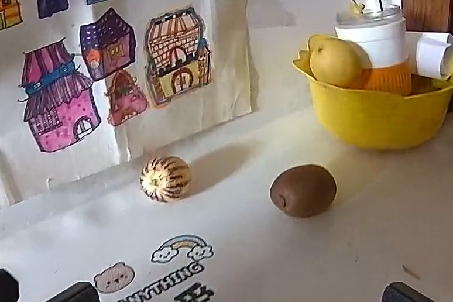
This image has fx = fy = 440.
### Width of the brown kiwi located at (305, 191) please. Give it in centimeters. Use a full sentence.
In reality, the brown kiwi located at (305, 191) is 6.5 cm wide.

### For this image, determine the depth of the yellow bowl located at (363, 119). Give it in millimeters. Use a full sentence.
Along the camera's viewing axis, the yellow bowl located at (363, 119) is 465 mm out.

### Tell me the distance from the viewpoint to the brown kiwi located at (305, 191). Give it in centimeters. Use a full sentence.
The distance between the lens and the brown kiwi located at (305, 191) is 41.0 cm.

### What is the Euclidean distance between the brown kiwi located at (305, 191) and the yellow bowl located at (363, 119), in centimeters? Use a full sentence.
Taking depth into account, the brown kiwi located at (305, 191) and the yellow bowl located at (363, 119) are 12.0 cm apart.

